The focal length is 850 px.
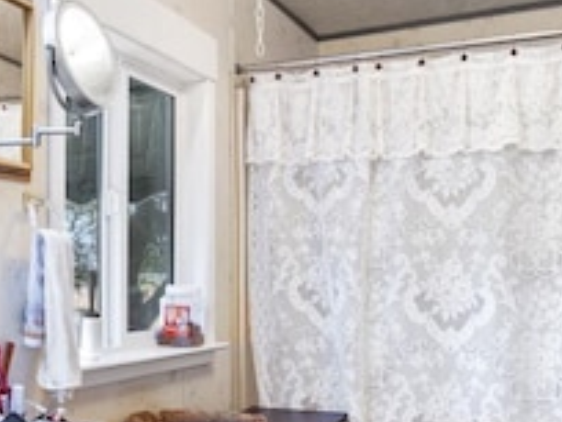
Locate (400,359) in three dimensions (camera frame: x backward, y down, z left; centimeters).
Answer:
(-298, 50, -37)

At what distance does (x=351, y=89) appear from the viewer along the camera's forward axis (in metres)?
3.06

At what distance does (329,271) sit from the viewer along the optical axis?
305 cm

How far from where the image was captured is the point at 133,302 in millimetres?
2647

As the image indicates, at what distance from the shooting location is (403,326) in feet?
9.83

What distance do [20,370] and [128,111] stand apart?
1042 millimetres

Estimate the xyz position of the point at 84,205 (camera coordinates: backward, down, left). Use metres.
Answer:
(-2.44, -0.02, 0.57)

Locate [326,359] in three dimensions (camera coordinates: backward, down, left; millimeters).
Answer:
(-3037, 516, -142)

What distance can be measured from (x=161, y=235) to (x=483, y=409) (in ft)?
3.82

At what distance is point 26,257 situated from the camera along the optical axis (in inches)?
74.5

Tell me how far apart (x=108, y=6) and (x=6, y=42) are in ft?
1.52

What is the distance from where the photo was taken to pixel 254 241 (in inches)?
122

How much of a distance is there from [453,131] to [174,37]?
3.09 ft

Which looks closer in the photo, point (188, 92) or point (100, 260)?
point (100, 260)

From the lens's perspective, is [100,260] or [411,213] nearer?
[100,260]

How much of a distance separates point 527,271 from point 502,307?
0.43 feet

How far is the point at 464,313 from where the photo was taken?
9.72 feet

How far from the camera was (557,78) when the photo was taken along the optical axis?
290 cm

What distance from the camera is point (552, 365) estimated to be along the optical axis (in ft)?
9.48

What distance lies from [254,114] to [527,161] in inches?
34.5
